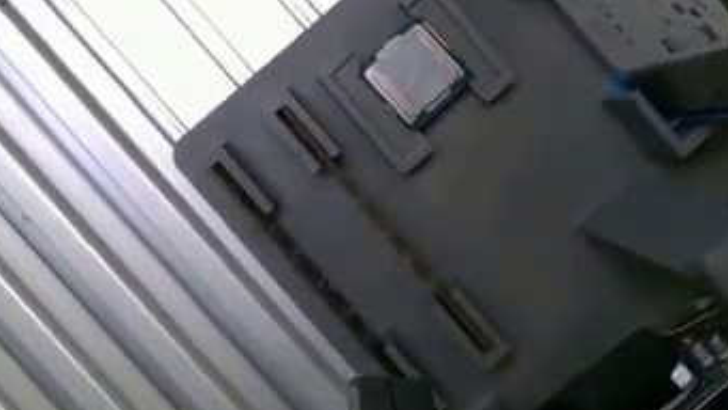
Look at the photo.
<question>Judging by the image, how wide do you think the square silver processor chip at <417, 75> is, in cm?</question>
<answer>3.5 centimeters.</answer>
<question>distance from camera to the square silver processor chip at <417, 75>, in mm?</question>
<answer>359 millimeters.</answer>
